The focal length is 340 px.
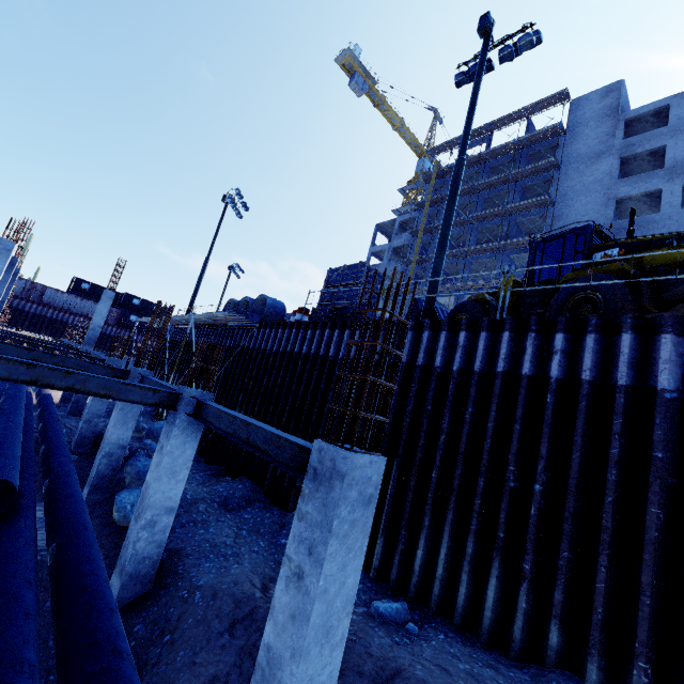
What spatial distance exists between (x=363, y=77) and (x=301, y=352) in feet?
191

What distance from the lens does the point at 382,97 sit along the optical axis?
55938 millimetres

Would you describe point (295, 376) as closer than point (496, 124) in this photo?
Yes

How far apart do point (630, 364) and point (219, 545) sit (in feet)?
30.7

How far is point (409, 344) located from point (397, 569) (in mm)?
5168

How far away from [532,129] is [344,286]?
38.8 m

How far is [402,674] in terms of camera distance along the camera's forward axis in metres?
4.95

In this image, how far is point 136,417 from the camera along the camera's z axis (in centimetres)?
1102

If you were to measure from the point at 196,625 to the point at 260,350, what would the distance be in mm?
10114

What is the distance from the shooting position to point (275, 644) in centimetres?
346

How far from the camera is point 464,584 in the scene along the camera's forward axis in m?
6.41

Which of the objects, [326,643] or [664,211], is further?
[664,211]

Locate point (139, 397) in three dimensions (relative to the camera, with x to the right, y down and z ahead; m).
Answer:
(-4.08, 1.11, 6.89)

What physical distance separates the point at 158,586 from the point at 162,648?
144 cm

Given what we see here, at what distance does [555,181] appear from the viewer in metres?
33.0

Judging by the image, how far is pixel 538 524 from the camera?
5.93 metres

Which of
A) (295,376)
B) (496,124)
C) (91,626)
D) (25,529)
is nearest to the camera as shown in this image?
(91,626)

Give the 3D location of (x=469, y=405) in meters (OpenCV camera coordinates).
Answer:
(2.77, 1.38, 7.41)

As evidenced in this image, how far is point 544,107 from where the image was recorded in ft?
117

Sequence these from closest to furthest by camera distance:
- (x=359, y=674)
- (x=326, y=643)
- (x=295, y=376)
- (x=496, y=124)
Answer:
(x=326, y=643), (x=359, y=674), (x=295, y=376), (x=496, y=124)

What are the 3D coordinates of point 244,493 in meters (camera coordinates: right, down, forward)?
(-3.23, 5.00, 11.30)

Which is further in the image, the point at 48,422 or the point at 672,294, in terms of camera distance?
the point at 48,422

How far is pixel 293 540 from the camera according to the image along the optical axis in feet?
12.2
